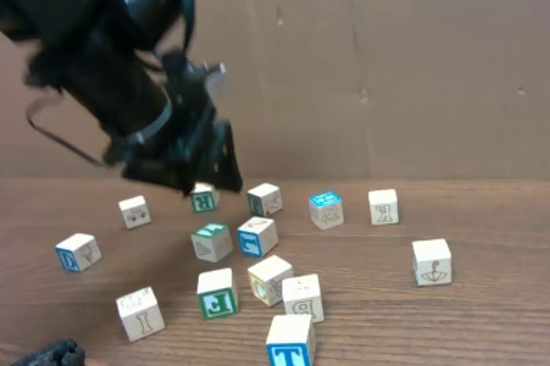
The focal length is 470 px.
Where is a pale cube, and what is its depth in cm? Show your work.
Position in the image: (138, 309)
Edge pixels: (132, 292), (148, 334)
Span in pixels = √((148 − 132)² + (334 − 292)²) = 45 px
Real span ≈ 3.9 cm
Distance from the camera = focal length × real span / span in pixels = 470 × 3.9 / 45 = 40.7 cm
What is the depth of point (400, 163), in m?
0.625
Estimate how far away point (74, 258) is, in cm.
51.1
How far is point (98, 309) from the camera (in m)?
0.442
